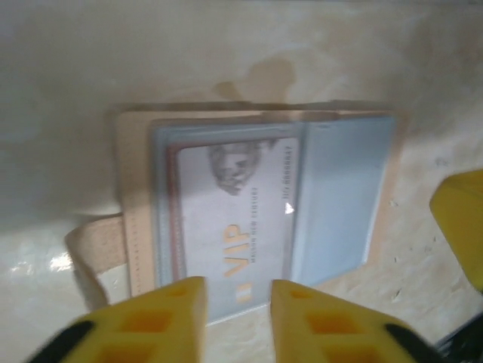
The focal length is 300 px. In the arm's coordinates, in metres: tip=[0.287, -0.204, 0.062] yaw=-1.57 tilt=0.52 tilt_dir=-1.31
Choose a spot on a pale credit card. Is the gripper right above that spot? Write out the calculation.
Pale credit card: pixel (234, 219)
Where the gripper would land: (192, 236)
Gap right in the image ≈ 0.020 m
Gap up in the image ≈ 0.004 m
Image right, in the arm's axes = (cos(yaw), sin(yaw)) = (cos(-1.57), sin(-1.57)) = (0.001, -1.000)
Image up, in the arm's axes = (-sin(yaw), cos(yaw)) = (1.000, 0.001)
Move = gap right · image right + gap up · image up = 0.020 · (0.001, -1.000) + 0.004 · (1.000, 0.001) = (0.004, -0.020) m
Goal = tip + move = (0.287, -0.204) + (0.004, -0.020) = (0.291, -0.224) m
Length of the move = √(0.004² + (-0.020)²) = 0.02040 m
Lined up (within 0.02 m)? 0.02040 ≥ 0.02, so no
